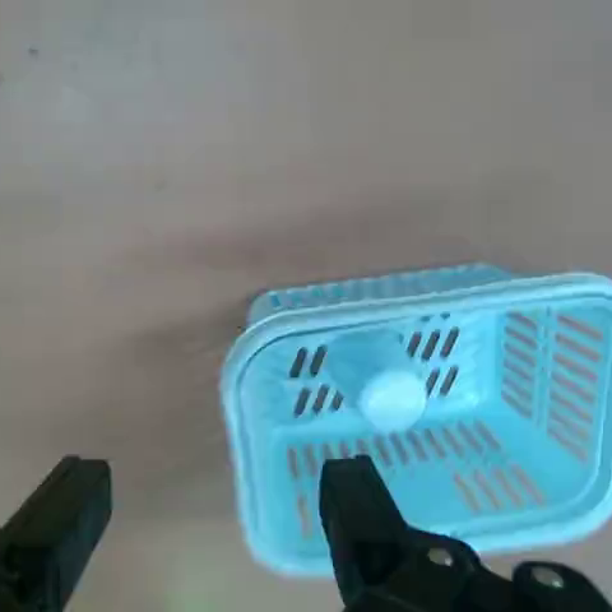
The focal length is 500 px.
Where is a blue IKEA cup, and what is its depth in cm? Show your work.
Pixel: (389, 390)
Edges: (346, 399), (411, 361)
Apparent size = √((411 - 346)² + (399 - 361)²) = 75 px
True size ≈ 6.3 cm
Depth = focal length × true size / apparent size = 500 × 6.3 / 75 = 42.0 cm
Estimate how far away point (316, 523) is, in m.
0.388
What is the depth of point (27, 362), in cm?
45.7
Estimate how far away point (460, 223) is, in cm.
43.8
